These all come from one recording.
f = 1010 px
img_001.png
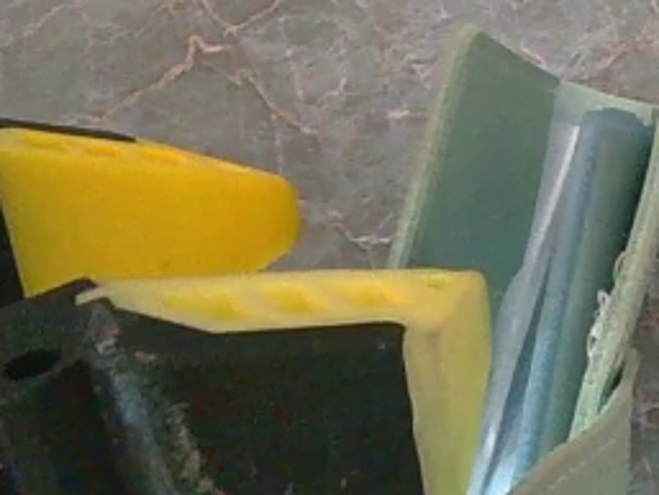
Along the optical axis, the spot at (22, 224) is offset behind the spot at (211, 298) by 6.3 cm.
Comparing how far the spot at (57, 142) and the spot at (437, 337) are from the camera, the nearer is the spot at (437, 337).
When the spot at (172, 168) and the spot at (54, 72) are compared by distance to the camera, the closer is the spot at (172, 168).
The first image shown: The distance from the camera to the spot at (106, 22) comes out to 29.4 cm.
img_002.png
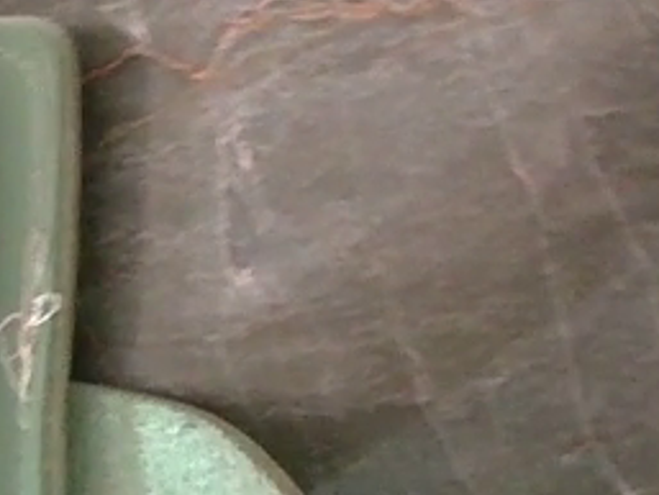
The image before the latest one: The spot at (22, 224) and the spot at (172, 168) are 3.0 cm apart.
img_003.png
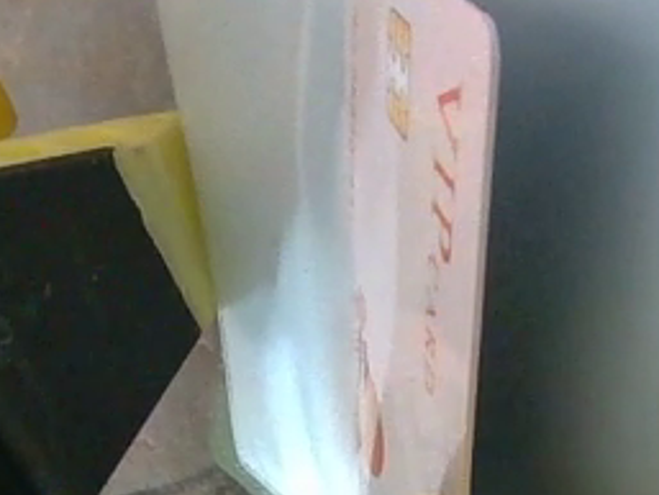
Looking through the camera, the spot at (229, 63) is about 15.1 cm away.
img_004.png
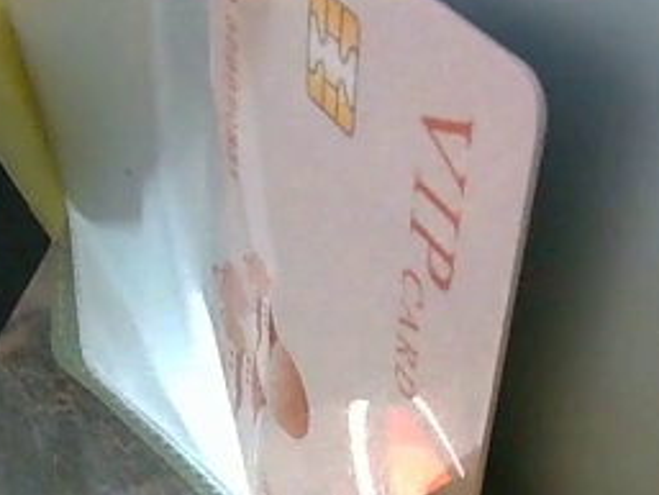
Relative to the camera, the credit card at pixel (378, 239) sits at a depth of 8.7 cm.
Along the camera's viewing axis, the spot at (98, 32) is 12.8 cm out.
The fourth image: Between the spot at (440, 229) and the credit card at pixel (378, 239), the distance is 1.0 cm.
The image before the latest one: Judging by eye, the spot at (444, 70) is 8.7 cm from the camera.
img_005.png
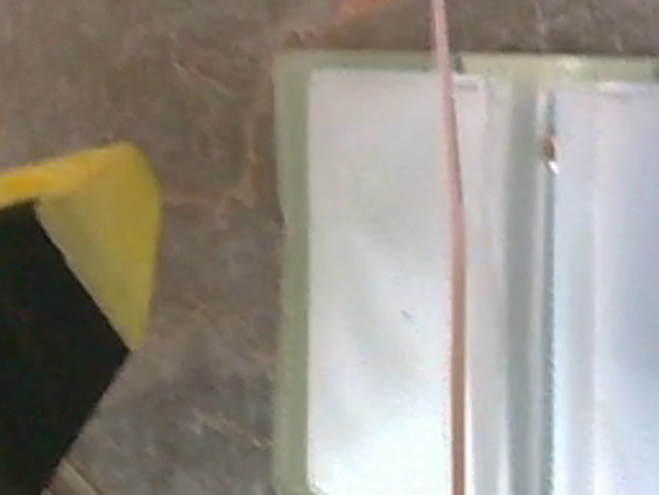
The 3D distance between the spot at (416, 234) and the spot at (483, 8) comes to 4.8 cm.
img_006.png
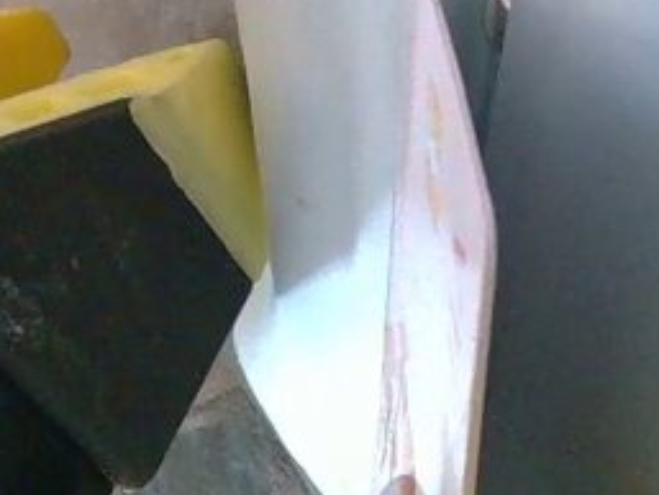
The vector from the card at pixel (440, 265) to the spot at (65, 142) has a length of 6.5 cm.
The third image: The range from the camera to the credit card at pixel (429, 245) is 9.5 cm.
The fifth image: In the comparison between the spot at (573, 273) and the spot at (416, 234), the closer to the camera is the spot at (573, 273).
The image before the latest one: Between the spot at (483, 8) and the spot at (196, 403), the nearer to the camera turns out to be the spot at (483, 8).
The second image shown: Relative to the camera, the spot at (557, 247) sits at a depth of 10.2 cm.
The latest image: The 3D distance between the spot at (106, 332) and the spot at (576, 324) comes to 7.7 cm.
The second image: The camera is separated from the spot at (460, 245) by 10.6 cm.
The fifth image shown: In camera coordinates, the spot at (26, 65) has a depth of 36.8 cm.
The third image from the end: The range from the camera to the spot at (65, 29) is 13.6 cm.
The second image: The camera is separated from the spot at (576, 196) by 10.1 cm.
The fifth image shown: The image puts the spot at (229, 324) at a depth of 27.3 cm.
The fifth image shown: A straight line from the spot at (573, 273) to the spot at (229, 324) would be 12.4 cm long.
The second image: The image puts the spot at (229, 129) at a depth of 11.4 cm.
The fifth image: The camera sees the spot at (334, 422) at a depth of 23.8 cm.
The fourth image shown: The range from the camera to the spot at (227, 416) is 13.1 cm.
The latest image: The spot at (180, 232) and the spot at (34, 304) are 2.3 cm apart.
